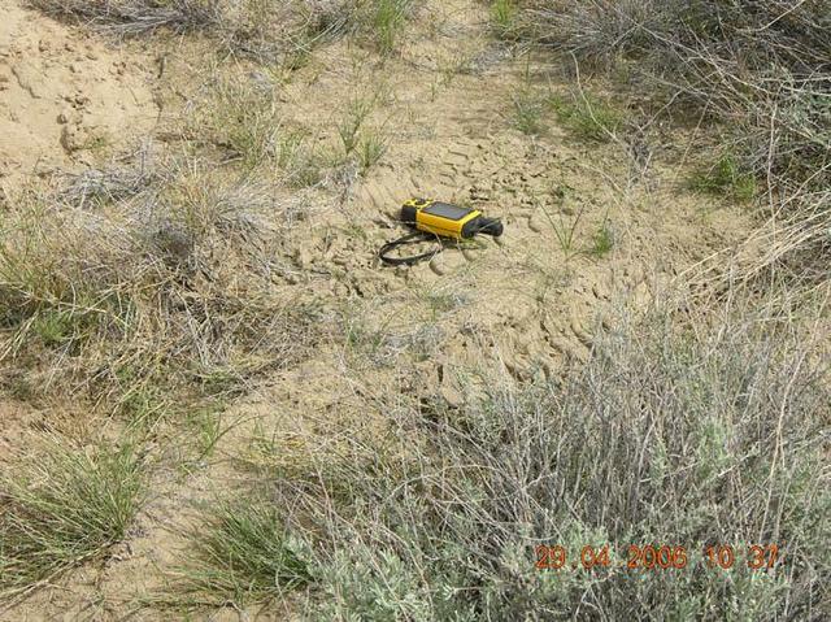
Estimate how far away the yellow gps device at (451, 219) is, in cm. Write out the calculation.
Edges: (399, 211), (503, 232)
Physical size: about 40.5 cm
Apparent size = sqrt((503 - 399)^2 + (232 - 211)^2) = 106 px
Focal length: about 940 px
Distance = focal length * physical size / apparent size = 940 * 40.5 / 106 = 359.2 cm
